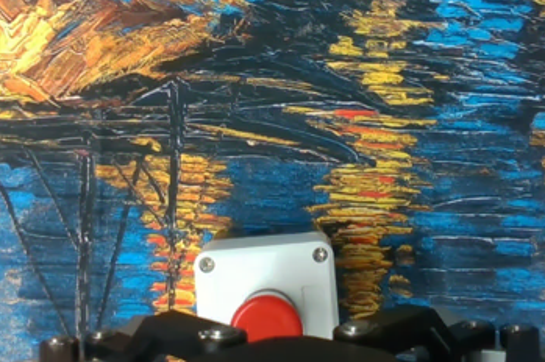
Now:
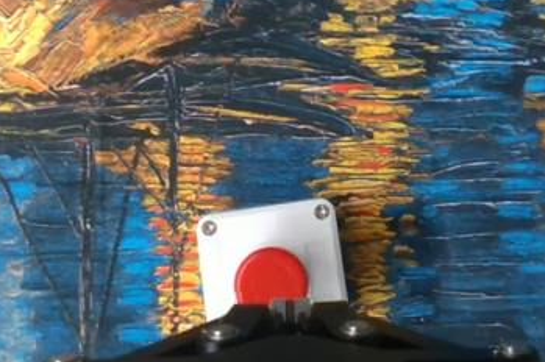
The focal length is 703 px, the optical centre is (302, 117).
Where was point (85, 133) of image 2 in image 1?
[85, 145]
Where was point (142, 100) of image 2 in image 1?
[145, 115]
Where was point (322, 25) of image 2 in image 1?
[331, 48]
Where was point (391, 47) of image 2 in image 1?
[399, 74]
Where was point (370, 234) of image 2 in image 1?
[367, 262]
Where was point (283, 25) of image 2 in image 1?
[291, 46]
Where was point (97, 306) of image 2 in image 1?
[93, 318]
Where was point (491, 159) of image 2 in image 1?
[493, 195]
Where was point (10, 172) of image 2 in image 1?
[9, 181]
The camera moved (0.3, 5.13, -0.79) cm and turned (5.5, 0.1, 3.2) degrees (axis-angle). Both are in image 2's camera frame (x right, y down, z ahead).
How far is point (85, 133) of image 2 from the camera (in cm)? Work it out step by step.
In image 1: (85, 145)
Lens distortion: small
Corrected for the turn = (85, 145) rotated by (-5.5, -0.1, -3.2) degrees = (85, 225)
Shift in y = 225 - 133 = 92 px
Pixels from centre = 225 - 117 = 108 px
Depth = (focal length * move down - pixels from centre * move ahead) / shift = (703 * 5.13 - 108 * (-0.79)) / 92 = (3606.39 - (-85.32)) / 92 = 3691.71 / 92 = 40.1 cm
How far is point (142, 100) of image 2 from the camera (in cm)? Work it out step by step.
In image 1: (145, 115)
Lens distortion: small
Corrected for the turn = (145, 115) rotated by (-5.5, -0.1, -3.2) degrees = (145, 192)
Shift in y = 192 - 100 = 92 px
Pixels from centre = 192 - 117 = 75 px
Depth = (focal length * move down - pixels from centre * move ahead) / shift = (703 * 5.13 - 75 * (-0.79)) / 92 = (3606.39 - (-59.25)) / 92 = 3665.64 / 92 = 39.8 cm
